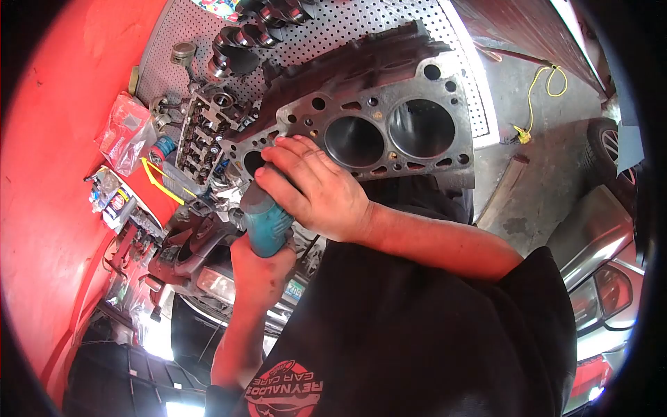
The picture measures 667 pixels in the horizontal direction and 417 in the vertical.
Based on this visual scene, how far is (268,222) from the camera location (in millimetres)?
206

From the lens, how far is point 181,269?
5.592ft

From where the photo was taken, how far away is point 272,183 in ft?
0.622

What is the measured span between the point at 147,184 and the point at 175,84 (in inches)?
20.67

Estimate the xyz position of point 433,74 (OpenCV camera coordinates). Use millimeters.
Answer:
(98, -129, 145)

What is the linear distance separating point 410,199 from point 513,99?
96.6 centimetres

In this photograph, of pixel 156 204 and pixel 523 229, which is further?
pixel 523 229

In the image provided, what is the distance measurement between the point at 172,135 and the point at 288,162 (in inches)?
32.30

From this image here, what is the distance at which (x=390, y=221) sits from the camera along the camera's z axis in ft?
0.830

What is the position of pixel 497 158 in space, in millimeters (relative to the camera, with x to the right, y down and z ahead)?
(1012, -336, 932)

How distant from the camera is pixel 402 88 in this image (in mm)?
169

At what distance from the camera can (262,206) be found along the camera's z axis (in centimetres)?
18.9

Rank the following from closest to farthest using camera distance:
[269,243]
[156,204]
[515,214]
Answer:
1. [269,243]
2. [156,204]
3. [515,214]

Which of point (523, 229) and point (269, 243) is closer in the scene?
point (269, 243)

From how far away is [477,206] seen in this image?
1270 millimetres

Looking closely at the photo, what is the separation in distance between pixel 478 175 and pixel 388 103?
48.84 inches

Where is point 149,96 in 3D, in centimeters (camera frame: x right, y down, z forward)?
(-67.0, -45.4, 50.1)

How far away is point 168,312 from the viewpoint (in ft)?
6.722

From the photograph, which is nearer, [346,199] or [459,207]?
[346,199]

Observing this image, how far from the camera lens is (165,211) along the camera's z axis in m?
0.938

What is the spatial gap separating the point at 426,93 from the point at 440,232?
0.530 ft

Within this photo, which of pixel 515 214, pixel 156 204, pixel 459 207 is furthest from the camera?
pixel 515 214

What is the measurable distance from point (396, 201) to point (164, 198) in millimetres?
1100
